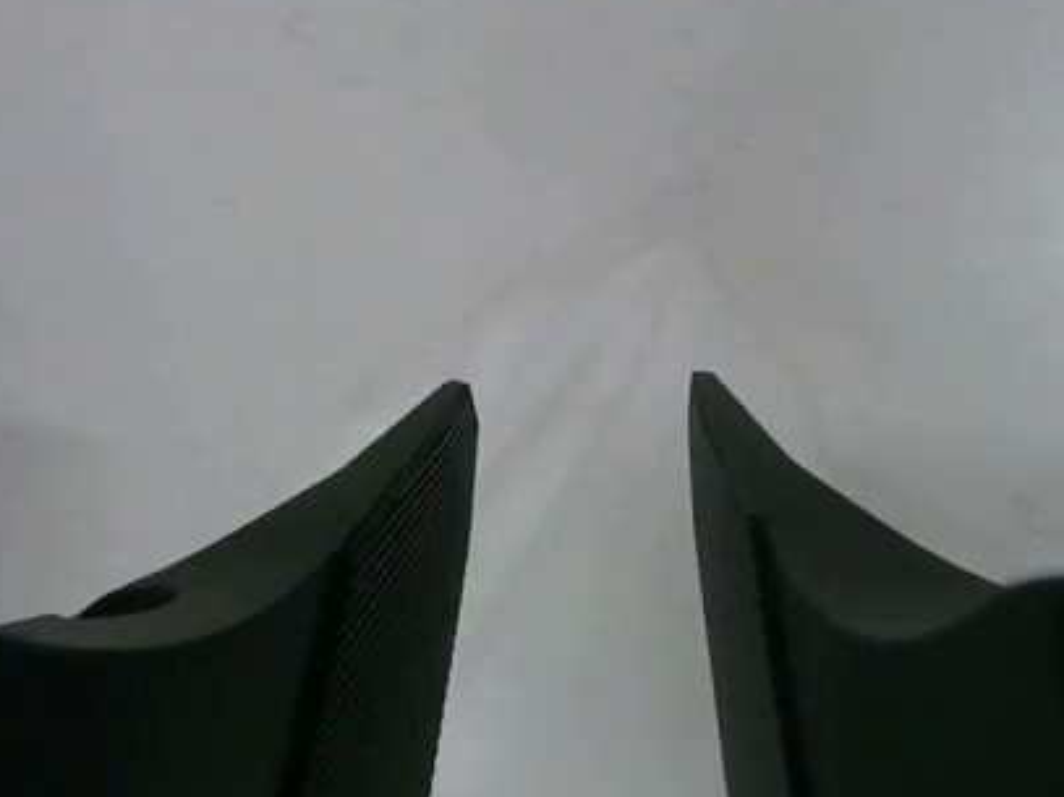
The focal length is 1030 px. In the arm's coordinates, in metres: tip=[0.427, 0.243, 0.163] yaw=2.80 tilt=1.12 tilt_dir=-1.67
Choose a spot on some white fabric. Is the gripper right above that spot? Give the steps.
White fabric: at (908, 30)
Spot straight below the gripper: (825, 428)
Error right in the picture: about 0.029 m
Error up in the picture: about 0.101 m
Picture right, in the arm's axes = (cos(yaw), sin(yaw)) = (cos(2.80), sin(2.80)) = (-0.942, 0.335)
Picture up, in the arm's axes = (-sin(yaw), cos(yaw)) = (-0.335, -0.942)
Move = error right * picture right + error up * picture up = 0.029 * (-0.942, 0.335) + 0.101 * (-0.335, -0.942) = (-0.061, -0.085) m
New position = tip + move = (0.427, 0.243) + (-0.061, -0.085) = (0.366, 0.158) m
Distance to move = sqrt((-0.061)^2 + (-0.085)^2) = 0.105 m
Lined up (within 0.02 m)? 0.105 >= 0.02, so no
